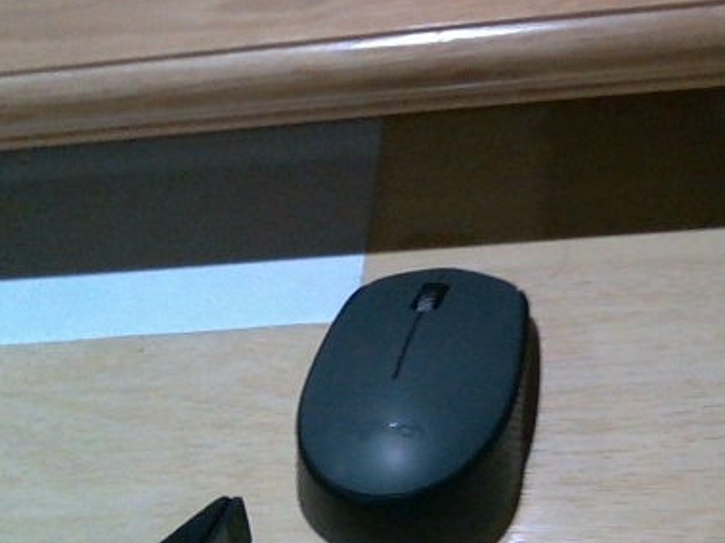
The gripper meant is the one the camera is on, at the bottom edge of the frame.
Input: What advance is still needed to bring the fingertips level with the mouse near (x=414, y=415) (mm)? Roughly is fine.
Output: 81 mm
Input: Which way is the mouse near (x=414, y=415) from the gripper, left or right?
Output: left
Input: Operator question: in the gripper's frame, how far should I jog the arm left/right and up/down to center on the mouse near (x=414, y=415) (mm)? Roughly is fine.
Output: left 23 mm and down 40 mm
